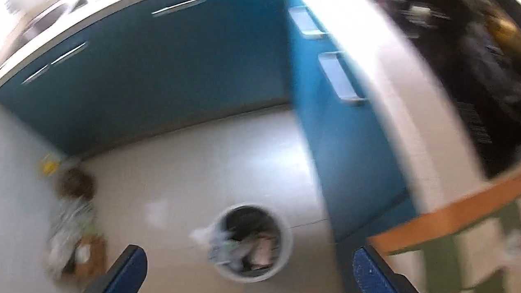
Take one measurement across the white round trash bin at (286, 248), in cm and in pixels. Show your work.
True size ≈ 25.7 cm
Edge pixels: (223, 212), (275, 275)
Size in pixels = √((275 − 223)² + (275 − 212)²) = 82 px
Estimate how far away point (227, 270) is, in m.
0.720
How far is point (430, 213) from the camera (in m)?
0.229
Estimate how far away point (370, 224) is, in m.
0.466
